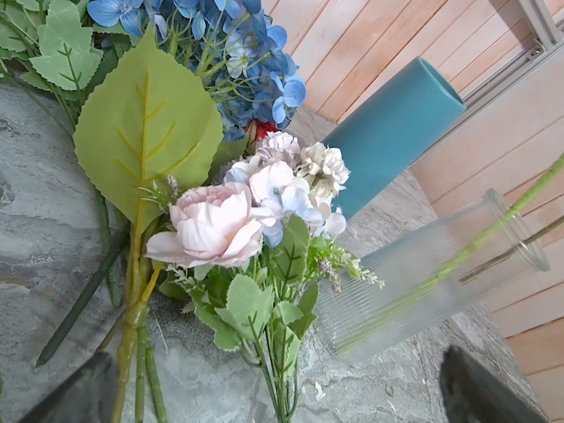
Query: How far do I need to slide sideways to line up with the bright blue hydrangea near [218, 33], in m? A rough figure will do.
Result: With respect to the gripper tips, the lateral displacement of the bright blue hydrangea near [218, 33] is 0.05 meters to the left.
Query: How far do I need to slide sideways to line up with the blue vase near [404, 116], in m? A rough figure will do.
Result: With respect to the gripper tips, the lateral displacement of the blue vase near [404, 116] is 0.13 meters to the right.
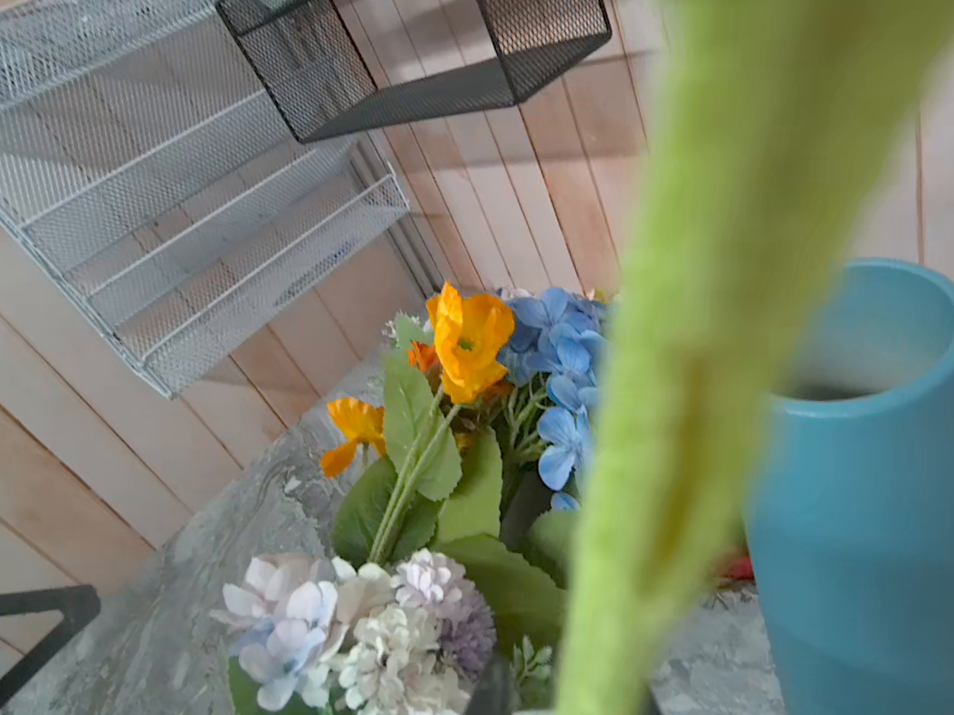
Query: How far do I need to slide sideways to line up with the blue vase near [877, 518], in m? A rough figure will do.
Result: With respect to the gripper tips, the lateral displacement of the blue vase near [877, 518] is 0.09 meters to the right.
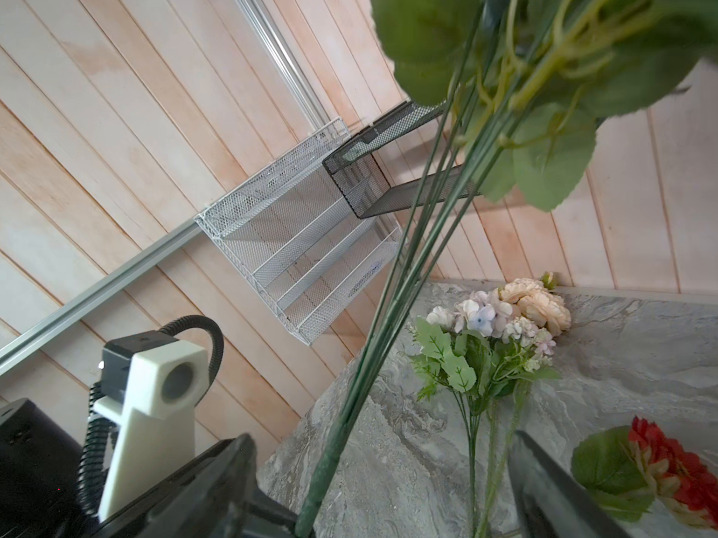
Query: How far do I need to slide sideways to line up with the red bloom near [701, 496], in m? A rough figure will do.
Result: With respect to the gripper tips, the lateral displacement of the red bloom near [701, 496] is 0.25 meters to the right.
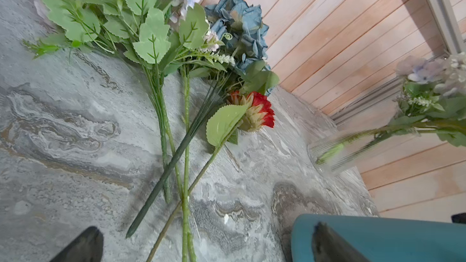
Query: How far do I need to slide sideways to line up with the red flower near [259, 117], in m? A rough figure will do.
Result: With respect to the gripper tips, the lateral displacement of the red flower near [259, 117] is 0.09 meters to the right.
